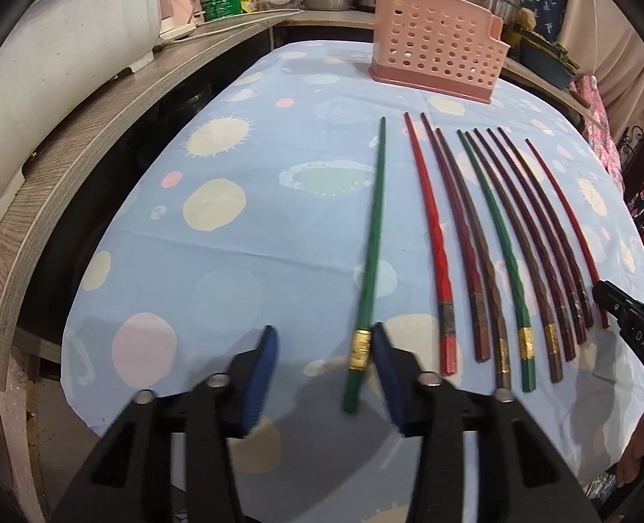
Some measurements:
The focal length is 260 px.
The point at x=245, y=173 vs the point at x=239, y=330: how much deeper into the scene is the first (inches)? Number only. 2.2
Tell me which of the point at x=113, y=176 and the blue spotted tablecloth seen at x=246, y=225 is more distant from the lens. point at x=113, y=176
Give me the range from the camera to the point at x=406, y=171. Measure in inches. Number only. 7.2
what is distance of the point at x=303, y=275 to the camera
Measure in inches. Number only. 5.6
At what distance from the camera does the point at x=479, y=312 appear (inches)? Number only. 5.0
